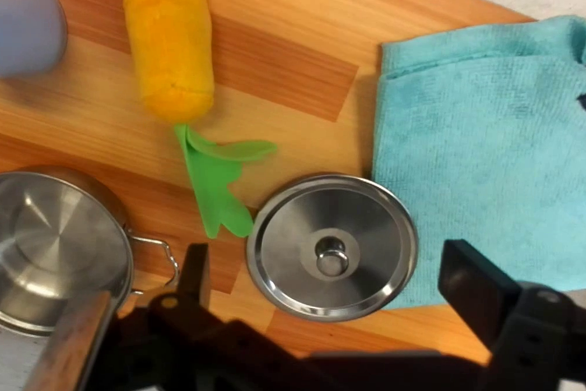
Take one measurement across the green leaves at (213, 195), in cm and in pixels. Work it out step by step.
True size ≈ 4.6 cm
Edge pixels: (206, 232), (223, 146)
Apparent size = sqrt((223 - 206)^2 + (232 - 146)^2) = 88 px
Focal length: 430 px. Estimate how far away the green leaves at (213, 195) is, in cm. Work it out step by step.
Depth = focal length * true size / apparent size = 430 * 4.6 / 88 = 22.5 cm
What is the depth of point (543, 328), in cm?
9.4
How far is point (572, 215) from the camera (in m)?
0.224
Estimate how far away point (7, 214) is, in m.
0.239
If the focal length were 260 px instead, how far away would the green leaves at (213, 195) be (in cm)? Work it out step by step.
Depth = focal length * true size / apparent size = 260 * 4.6 / 88 = 13.6 cm
